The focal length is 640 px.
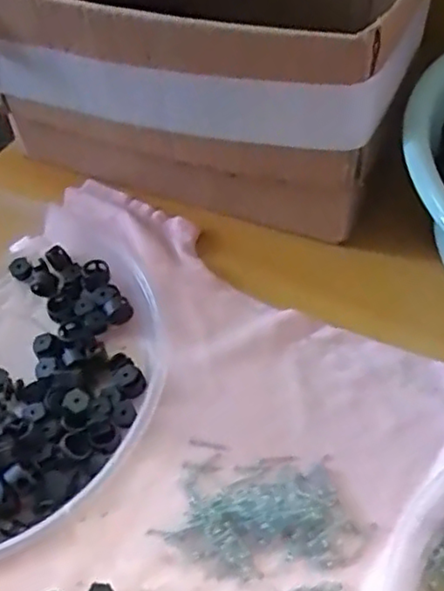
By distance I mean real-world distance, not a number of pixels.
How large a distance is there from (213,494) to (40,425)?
0.104 meters

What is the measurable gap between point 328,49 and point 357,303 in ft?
0.530

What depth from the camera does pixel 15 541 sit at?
0.959ft

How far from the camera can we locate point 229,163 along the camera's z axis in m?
0.414

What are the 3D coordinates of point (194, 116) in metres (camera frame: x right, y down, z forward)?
(-0.017, -0.106, 0.384)

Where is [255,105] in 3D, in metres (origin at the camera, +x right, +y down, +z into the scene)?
(0.019, -0.108, 0.366)

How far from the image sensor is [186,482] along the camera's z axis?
33.9cm

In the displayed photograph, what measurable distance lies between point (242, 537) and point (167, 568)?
4.0 centimetres

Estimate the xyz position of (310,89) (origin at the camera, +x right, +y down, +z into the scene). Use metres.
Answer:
(0.048, -0.113, 0.353)

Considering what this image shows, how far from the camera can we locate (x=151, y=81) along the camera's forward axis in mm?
376

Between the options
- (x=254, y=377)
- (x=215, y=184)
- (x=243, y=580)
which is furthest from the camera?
(x=215, y=184)

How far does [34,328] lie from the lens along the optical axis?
0.406 m

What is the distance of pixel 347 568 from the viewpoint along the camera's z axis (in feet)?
1.016

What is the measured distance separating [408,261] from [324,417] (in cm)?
14.0

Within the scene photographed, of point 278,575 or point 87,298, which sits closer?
point 278,575

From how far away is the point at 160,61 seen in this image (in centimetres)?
37.1

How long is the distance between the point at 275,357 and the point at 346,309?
0.067 m

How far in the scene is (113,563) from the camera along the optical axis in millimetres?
315

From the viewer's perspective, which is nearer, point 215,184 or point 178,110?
point 178,110

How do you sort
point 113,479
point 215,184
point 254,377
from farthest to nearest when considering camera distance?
point 215,184 → point 254,377 → point 113,479

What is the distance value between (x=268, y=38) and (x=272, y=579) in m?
0.278

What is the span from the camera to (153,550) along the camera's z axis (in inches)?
12.54

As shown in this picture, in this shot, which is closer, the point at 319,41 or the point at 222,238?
the point at 319,41
